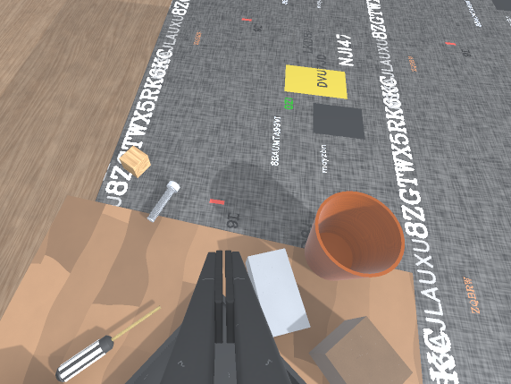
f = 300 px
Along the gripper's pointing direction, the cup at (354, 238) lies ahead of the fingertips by twenty-two centimetres.
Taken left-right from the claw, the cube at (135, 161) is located eleven centimetres to the left.
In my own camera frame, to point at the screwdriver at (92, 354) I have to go down.
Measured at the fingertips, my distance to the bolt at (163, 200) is twenty-eight centimetres.
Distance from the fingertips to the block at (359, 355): twenty-three centimetres.
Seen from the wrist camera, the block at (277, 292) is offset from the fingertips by six centimetres to the right.
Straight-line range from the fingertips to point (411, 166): forty-one centimetres.
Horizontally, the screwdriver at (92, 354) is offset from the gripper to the left.
